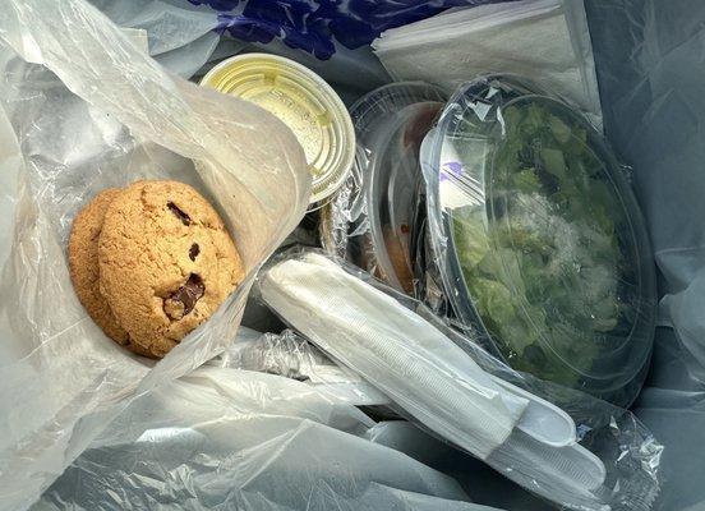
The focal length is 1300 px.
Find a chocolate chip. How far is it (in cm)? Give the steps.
Position in the image: (184, 298)
Edge pixels: (169, 316), (202, 279)
Span in pixels = sqrt((202 - 169)^2 + (316 - 279)^2) = 50 px
Real span ≈ 2.2 cm
Depth = focal length * real span / span in pixels = 1300 * 2.2 / 50 = 57.2 cm
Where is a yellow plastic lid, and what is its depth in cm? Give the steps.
Position in the image: (295, 111)
Edge pixels: (236, 55), (350, 167)
Span in pixels = sqrt((350 - 236)^2 + (167 - 55)^2) = 160 px
Real span ≈ 8.0 cm
Depth = focal length * real span / span in pixels = 1300 * 8.0 / 160 = 65.0 cm
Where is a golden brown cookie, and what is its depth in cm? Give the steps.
Position in the image: (165, 262)
Edge pixels: (162, 182), (166, 353)
Span in pixels = sqrt((166 - 162)^2 + (353 - 182)^2) = 171 px
Real span ≈ 7.4 cm
Depth = focal length * real span / span in pixels = 1300 * 7.4 / 171 = 56.3 cm
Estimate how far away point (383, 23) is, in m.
0.670
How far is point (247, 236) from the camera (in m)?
0.603
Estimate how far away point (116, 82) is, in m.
0.551
